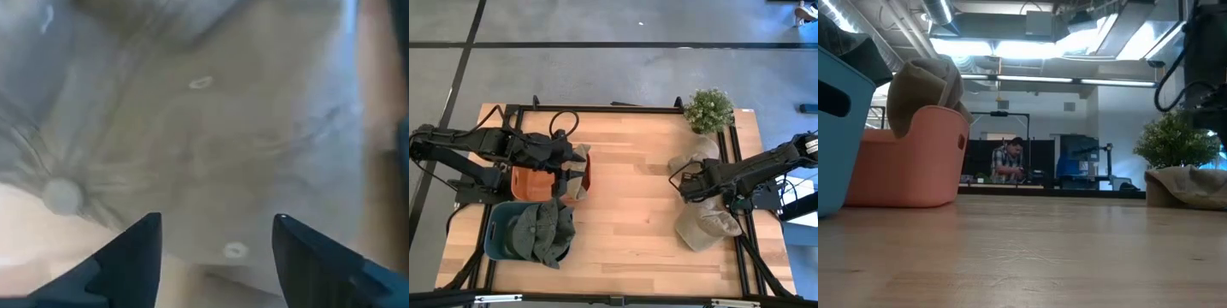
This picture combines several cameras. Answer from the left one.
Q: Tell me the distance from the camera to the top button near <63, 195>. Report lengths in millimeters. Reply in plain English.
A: From where the picture was taken, the top button near <63, 195> is about 136 mm away.
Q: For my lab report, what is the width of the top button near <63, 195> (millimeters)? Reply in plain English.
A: The top button near <63, 195> is roughly 16 mm across.
